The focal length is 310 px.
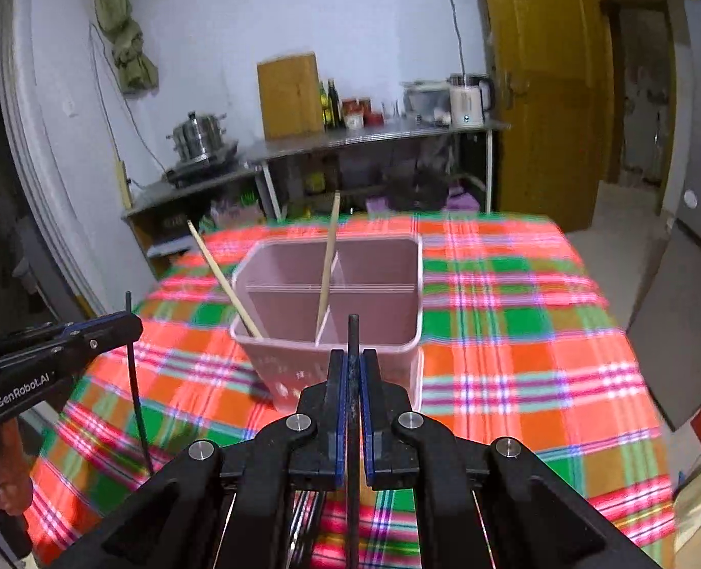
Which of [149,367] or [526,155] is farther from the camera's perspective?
[526,155]

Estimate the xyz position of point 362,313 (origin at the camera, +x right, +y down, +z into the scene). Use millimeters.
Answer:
(9, 23, 249)

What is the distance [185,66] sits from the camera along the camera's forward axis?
4.013ft

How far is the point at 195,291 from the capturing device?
0.478 m

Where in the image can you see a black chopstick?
(138, 398)

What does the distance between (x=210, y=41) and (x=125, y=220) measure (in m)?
1.042

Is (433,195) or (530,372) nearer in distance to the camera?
(530,372)

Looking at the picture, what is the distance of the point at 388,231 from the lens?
1.811 feet

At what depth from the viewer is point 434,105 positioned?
1.322 metres

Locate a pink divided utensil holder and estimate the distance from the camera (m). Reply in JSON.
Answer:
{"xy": [291, 372], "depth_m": 0.247}

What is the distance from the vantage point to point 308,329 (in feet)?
0.883

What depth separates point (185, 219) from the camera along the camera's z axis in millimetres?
1393

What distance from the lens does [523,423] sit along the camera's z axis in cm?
23.4

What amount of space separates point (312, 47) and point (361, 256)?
1.581 metres

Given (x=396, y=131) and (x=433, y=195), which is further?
(x=433, y=195)

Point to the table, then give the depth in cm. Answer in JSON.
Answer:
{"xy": [530, 357], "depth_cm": 28.5}

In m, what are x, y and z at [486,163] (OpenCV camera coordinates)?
(0.670, -0.596, 1.365)

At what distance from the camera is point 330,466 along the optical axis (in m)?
0.066

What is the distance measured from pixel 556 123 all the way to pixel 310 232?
154.6 cm

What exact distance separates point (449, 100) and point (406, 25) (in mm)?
555
